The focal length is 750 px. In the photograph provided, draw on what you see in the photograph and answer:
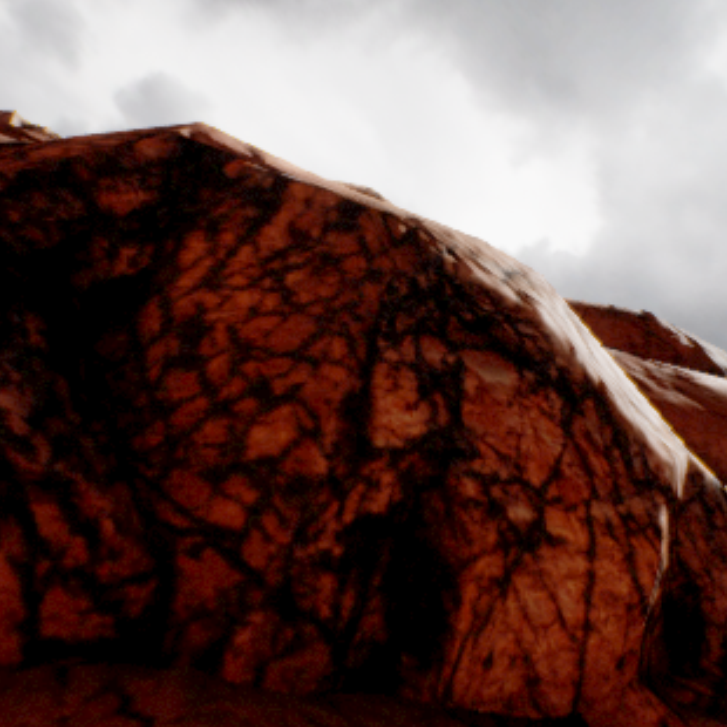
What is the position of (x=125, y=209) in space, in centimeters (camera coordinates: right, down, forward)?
(-301, -200, 996)

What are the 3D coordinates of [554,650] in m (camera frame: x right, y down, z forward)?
(2.35, 3.46, 9.11)

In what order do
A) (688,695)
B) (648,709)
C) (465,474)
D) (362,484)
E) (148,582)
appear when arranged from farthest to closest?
1. (688,695)
2. (648,709)
3. (465,474)
4. (362,484)
5. (148,582)

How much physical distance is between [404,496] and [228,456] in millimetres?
1945

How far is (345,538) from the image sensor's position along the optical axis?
8003 millimetres

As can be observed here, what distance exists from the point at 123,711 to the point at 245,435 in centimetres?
271

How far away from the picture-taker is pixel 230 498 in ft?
25.8

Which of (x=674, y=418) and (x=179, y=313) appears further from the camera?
(x=674, y=418)

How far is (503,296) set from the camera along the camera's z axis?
9.94m

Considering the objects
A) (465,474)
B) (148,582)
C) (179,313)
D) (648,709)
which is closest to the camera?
(148,582)

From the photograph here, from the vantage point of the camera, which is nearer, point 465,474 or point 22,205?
point 465,474

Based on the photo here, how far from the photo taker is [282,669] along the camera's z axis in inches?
297

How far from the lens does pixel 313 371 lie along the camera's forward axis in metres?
8.47

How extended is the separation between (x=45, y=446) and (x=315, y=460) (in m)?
2.75

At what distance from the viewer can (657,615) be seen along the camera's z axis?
1077 centimetres

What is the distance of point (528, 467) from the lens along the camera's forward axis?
30.0 ft

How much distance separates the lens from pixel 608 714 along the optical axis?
31.8 feet

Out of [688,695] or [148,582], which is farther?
[688,695]

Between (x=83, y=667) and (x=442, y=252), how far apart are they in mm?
6040

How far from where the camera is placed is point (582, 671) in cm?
932

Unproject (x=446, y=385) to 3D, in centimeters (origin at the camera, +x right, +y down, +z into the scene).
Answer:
(102, 25, 887)

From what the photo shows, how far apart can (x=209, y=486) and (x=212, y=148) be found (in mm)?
4828

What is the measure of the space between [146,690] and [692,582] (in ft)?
26.9
